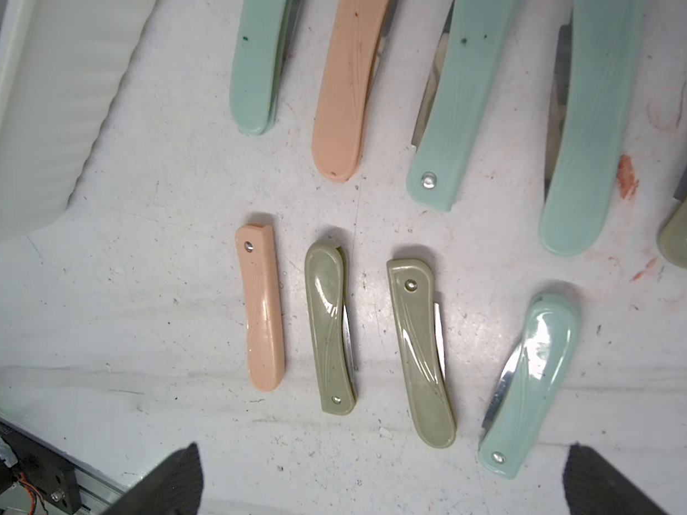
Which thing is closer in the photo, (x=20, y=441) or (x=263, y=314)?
(x=263, y=314)

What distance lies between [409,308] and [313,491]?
0.545ft

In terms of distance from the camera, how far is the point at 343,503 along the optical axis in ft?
0.841

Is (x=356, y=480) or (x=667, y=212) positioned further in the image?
(x=356, y=480)

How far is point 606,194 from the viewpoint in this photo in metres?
0.127

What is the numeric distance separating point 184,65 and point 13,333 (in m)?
0.310

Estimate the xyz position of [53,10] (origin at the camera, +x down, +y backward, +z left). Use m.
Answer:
(-0.085, -0.150, 0.107)

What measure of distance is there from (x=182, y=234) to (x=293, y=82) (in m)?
0.113

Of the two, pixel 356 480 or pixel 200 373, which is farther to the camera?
pixel 200 373

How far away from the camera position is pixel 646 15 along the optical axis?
113 millimetres

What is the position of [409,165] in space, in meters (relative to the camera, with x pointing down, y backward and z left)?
(-0.038, -0.163, -0.030)

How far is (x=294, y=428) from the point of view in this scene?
25.1 centimetres

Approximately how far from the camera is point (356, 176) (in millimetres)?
176

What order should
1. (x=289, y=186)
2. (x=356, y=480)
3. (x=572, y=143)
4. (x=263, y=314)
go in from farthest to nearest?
(x=356, y=480) → (x=263, y=314) → (x=289, y=186) → (x=572, y=143)

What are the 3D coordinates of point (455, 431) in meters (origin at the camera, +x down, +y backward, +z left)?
(0.084, -0.188, -0.058)

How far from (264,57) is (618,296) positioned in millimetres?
177

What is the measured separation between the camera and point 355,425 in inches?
8.96

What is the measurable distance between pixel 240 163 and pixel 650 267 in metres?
0.191

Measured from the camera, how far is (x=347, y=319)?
204 mm

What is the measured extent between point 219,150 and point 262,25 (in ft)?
0.210

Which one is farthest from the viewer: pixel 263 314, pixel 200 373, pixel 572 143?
pixel 200 373

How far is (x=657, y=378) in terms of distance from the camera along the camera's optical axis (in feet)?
0.481

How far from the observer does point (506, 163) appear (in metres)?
0.146
